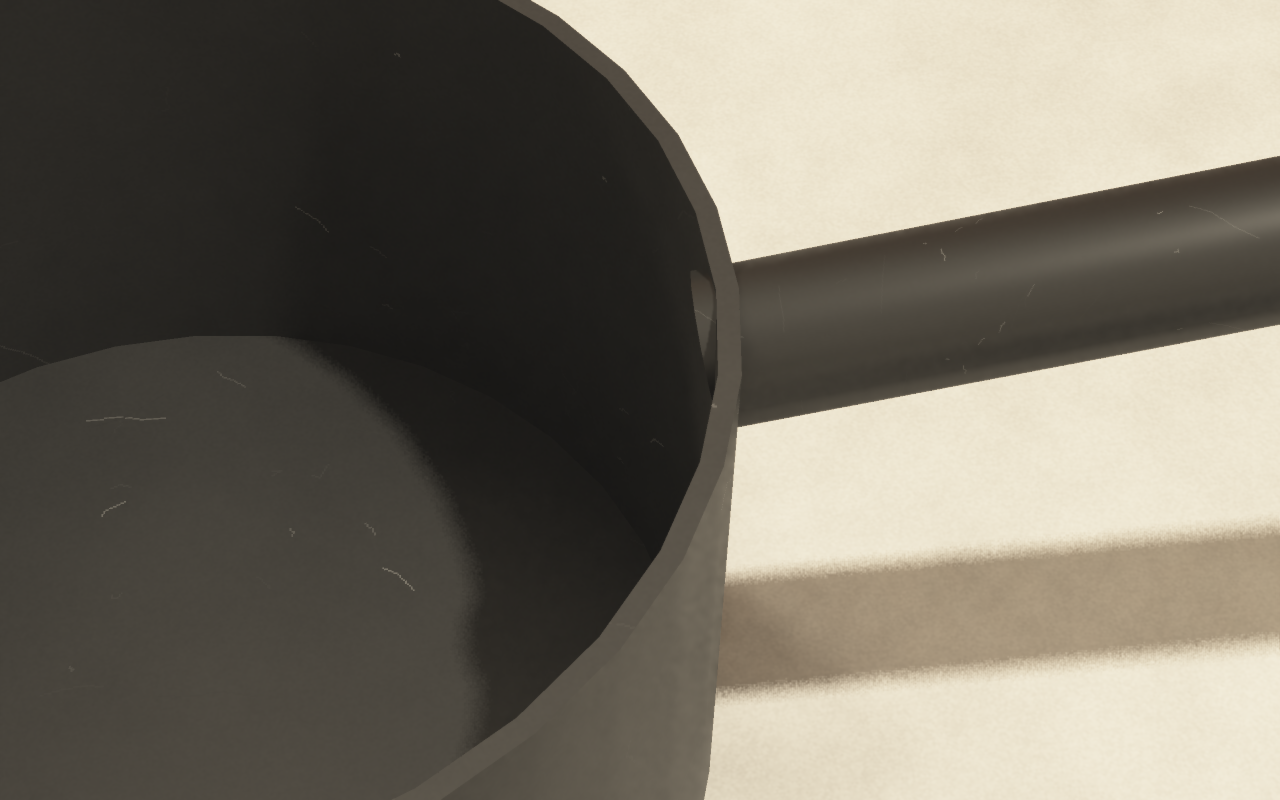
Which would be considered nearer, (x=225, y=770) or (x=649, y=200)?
(x=649, y=200)

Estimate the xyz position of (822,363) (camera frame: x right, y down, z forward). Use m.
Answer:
(0.023, -0.005, 0.324)

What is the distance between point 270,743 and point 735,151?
153 mm

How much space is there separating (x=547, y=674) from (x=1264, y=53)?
0.660 feet

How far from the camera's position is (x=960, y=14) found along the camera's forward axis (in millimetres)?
501

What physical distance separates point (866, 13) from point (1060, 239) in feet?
0.621

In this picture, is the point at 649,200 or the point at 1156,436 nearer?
the point at 649,200

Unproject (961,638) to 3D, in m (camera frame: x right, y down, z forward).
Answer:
(0.052, 0.038, 0.406)

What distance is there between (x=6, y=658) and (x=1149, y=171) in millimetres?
226

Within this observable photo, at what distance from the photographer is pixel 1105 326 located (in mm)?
322

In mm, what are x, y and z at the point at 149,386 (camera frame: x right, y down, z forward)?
(-85, -2, 435)

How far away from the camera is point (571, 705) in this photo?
11.32 inches

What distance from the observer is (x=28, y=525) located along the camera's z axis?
0.416 m

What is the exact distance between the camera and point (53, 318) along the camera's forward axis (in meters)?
0.431

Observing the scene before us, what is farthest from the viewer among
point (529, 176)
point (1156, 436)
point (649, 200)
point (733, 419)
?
point (1156, 436)

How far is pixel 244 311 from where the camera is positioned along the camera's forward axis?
438 millimetres

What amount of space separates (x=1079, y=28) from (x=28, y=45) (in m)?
0.213

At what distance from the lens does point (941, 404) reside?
1.433ft

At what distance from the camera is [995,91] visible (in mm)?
487

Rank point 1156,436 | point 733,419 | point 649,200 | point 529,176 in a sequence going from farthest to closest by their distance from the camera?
point 1156,436
point 529,176
point 649,200
point 733,419

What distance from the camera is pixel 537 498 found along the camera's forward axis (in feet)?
1.375

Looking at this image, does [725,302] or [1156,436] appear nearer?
[725,302]

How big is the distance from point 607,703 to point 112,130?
0.513 ft
